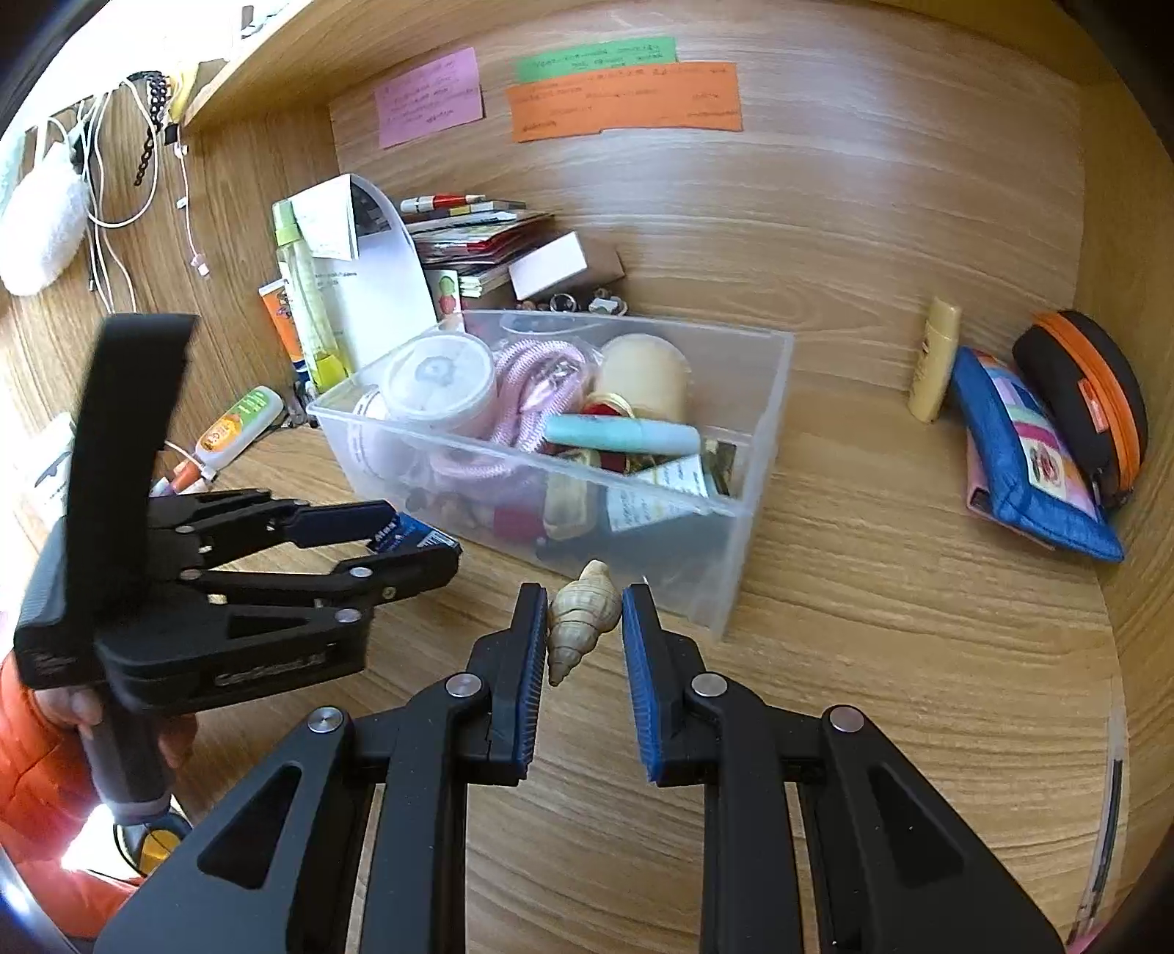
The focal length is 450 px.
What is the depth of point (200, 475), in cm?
32.1
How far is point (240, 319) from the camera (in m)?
0.37
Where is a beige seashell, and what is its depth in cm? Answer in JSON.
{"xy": [585, 610], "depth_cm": 11.5}
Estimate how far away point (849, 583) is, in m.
0.20
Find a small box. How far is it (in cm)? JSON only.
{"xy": [577, 260], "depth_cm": 32.2}
